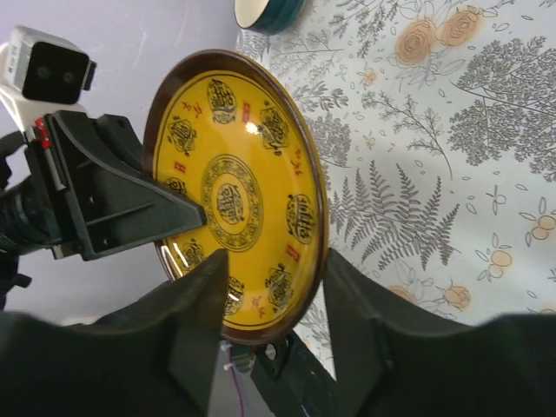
Q1. Give the distance from the end effector fingertips to the dark teal bowl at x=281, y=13. (Unit: m) Tell me briefly.
A1. Something like 0.364 m.

Q2. Which way should the end effector shift to line up with the plate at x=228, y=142, left or right? Answer in a sentence.
A2. Pretty sure it's left.

Q3. Still short of the plate after the jaws advance 0.04 m straight ahead? (yes/no)
A3. yes

